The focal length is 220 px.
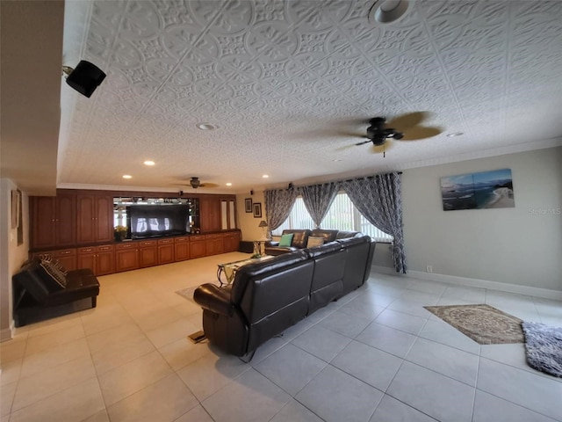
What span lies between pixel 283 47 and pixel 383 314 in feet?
10.7

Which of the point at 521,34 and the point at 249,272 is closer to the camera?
the point at 521,34

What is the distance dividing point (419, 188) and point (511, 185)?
1275 millimetres

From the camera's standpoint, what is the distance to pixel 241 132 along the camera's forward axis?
96.7 inches

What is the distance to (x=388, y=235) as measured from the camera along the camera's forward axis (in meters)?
4.91

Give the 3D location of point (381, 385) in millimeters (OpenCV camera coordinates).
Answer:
(831, 1441, 1838)

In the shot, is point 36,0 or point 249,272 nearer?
point 36,0

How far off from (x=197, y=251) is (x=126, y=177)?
131 inches

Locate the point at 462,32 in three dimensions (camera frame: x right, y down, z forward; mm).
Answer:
(963, -944, 1181)

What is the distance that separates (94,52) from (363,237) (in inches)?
152

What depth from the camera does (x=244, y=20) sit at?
3.39 ft

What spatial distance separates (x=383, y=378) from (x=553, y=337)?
6.64 ft

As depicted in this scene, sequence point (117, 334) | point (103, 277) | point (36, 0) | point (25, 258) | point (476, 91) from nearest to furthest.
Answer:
point (36, 0) < point (476, 91) < point (117, 334) < point (25, 258) < point (103, 277)

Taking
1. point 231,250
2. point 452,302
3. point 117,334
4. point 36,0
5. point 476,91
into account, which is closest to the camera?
point 36,0

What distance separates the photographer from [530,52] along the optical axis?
4.43ft

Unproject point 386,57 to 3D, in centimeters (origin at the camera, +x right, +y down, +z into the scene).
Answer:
(64, -93, 134)

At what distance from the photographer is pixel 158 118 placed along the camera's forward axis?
201 centimetres

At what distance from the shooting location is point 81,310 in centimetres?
348

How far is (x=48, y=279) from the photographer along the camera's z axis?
336cm

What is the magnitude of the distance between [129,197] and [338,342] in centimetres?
642

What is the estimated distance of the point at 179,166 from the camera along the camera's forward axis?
12.8 ft

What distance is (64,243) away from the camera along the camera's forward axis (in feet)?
16.9

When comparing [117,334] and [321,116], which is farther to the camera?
[117,334]
